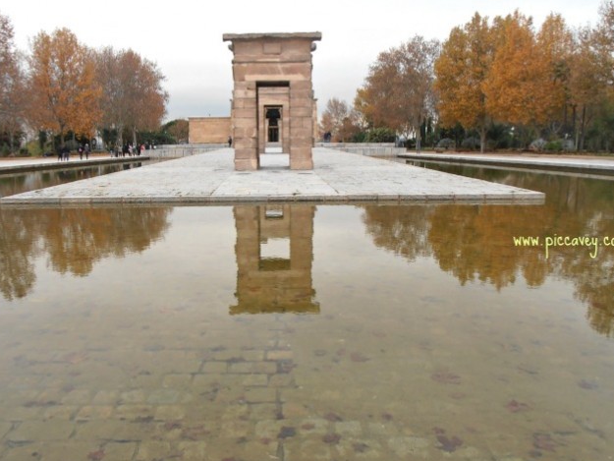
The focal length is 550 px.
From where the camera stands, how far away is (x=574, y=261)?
273 inches

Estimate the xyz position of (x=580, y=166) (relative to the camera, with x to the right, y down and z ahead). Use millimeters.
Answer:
(11419, -2664, 23610)

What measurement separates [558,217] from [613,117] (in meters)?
35.6

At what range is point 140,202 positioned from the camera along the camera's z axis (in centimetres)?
1230

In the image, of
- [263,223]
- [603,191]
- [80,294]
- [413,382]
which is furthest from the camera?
[603,191]

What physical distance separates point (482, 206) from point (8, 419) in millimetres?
10321

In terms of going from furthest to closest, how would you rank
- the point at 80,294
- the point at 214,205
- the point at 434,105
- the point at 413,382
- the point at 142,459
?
1. the point at 434,105
2. the point at 214,205
3. the point at 80,294
4. the point at 413,382
5. the point at 142,459

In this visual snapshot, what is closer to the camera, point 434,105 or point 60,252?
point 60,252

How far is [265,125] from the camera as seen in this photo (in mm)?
53304

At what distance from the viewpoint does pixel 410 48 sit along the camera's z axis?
162 feet

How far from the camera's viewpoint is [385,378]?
356 centimetres

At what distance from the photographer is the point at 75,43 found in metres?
40.3

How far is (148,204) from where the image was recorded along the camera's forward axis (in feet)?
39.9

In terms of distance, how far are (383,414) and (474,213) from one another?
8.19m

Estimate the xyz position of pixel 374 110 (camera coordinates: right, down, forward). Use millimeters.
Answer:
(6580, -11703, 54151)

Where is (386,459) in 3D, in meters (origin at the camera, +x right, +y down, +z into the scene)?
(0.39, 1.14, 2.72)

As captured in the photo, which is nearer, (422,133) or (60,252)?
(60,252)

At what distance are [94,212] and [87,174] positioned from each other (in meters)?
14.7

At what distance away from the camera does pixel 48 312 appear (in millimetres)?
4877

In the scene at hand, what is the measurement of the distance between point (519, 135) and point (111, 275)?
1919 inches

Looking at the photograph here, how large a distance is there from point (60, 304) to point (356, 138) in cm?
7243

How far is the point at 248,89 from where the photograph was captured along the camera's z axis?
20.6 m

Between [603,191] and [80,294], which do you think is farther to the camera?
[603,191]
